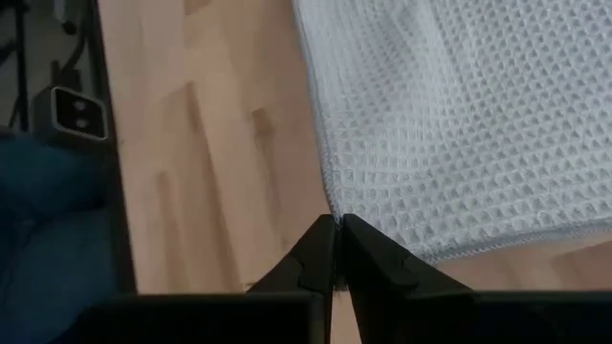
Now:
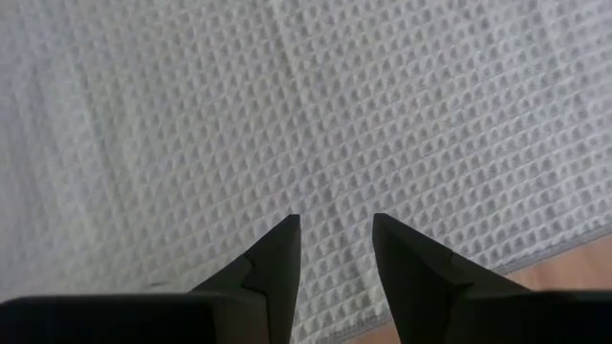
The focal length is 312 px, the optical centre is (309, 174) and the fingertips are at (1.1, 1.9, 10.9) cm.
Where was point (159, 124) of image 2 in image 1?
[491, 42]
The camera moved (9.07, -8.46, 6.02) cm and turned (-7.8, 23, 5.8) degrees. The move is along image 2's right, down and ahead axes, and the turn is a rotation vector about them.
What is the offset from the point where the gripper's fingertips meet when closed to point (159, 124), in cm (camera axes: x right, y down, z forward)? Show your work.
Same point in image 1: (491, 42)
Lens distortion: small
Corrected for the turn = (491, 42) rotated by (7.8, -23, -5.8) degrees = (341, -1)
Disparity in x = 341 - 159 = 182 px
Pixels from centre = 341 - 309 = 32 px
Depth = (focal length * move right - pixels from centre * move ahead) / disparity = (312 * 9.07 - 32 * 6.02) / 182 = (2829.84 - 192.64) / 182 = 2637.2 / 182 = 14.5 cm
Right of the camera = (x - centre x) * depth / focal length = (159 - 309) * 14.5 / 312 = -7.0 cm
Down from the camera = (y - centre y) * depth / focal length = (124 - 174) * 14.5 / 312 = -2.3 cm
From the fingertips = (right, down, depth) - fingertips = (-7.0, -2.3, 14.5) - (1.1, 1.9, 10.9) = (-8.1, -4.2, 3.6) cm
Between the fingers? no
